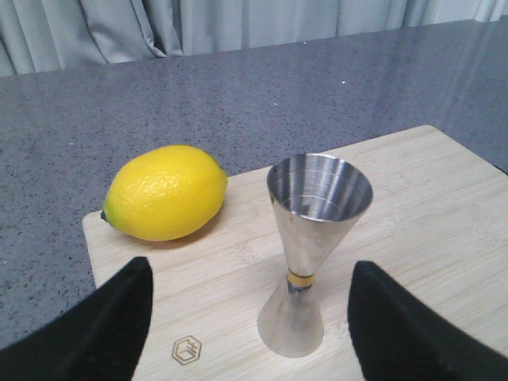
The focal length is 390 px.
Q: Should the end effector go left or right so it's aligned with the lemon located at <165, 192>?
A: Left.
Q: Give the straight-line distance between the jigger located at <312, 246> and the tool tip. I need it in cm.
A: ~6.4 centimetres.
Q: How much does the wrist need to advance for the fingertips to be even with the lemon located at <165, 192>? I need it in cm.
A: ~14.1 centimetres.
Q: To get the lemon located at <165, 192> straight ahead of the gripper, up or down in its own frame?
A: Down.
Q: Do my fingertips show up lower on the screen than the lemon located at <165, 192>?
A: Yes.
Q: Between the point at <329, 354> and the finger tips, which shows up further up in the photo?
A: The finger tips.
